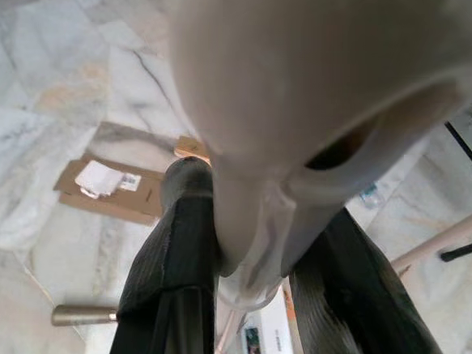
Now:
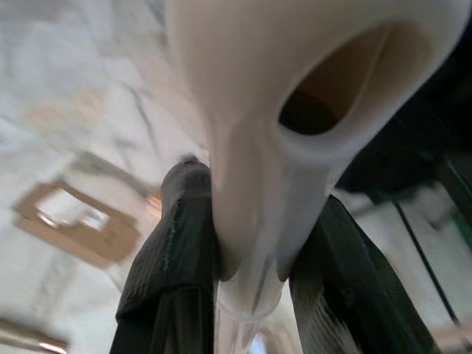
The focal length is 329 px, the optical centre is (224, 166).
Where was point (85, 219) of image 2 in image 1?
[121, 185]
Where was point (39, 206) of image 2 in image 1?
[77, 181]
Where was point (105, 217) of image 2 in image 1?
[139, 178]
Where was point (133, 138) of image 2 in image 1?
[146, 98]
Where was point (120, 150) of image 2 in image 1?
[136, 112]
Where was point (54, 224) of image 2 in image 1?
[95, 195]
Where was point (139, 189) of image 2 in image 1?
[164, 145]
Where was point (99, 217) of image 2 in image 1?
[134, 180]
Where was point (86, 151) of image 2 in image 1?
[104, 122]
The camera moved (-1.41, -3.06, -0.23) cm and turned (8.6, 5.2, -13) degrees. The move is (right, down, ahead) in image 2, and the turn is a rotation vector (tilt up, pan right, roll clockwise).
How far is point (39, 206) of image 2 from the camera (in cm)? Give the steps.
Same point in image 1: (77, 181)
Lens distortion: small
Without the rotation = (77, 181) rotated by (-8.6, -5.2, 13) degrees = (33, 193)
Parallax in y = 193 − 206 = -13 px
Pixels from centre = 193 − 166 = 27 px
Depth = (focal length × move down − pixels from centre × move ahead) ÷ parallax = (329 × (-3.06) − 27 × (-0.23)) ÷ (-13) = (-1006.74 − (-6.21)) ÷ (-13) = -1000.53 ÷ (-13) = 77.0 cm
